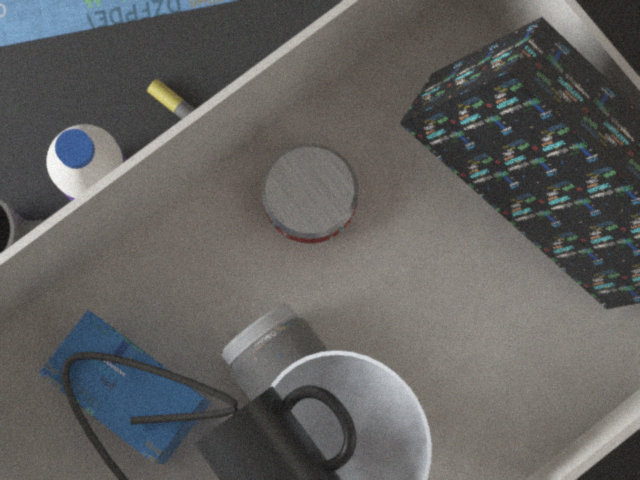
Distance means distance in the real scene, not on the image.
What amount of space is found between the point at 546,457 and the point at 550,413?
0.038 meters

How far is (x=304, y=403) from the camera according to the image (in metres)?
1.097

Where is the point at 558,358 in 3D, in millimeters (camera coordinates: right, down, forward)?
(209, 104, 1193)

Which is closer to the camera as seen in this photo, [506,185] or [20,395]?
[506,185]

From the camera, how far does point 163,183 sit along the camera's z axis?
45.54 inches

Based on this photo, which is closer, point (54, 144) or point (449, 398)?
point (54, 144)

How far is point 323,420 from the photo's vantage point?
3.616ft

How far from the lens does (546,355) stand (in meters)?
1.194

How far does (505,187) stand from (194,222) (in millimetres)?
285

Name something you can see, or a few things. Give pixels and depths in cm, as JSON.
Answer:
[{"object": "bowl", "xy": [372, 411], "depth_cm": 108.7}]

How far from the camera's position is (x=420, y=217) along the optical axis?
121.5 centimetres

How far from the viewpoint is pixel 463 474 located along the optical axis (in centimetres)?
117.7

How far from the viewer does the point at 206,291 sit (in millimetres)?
1205

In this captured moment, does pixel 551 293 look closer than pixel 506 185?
No

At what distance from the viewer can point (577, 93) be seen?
39.67 inches

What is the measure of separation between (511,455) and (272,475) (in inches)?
10.67

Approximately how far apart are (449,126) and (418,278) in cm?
17.7

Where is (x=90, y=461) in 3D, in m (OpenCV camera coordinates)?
(-0.199, 0.192, 1.181)
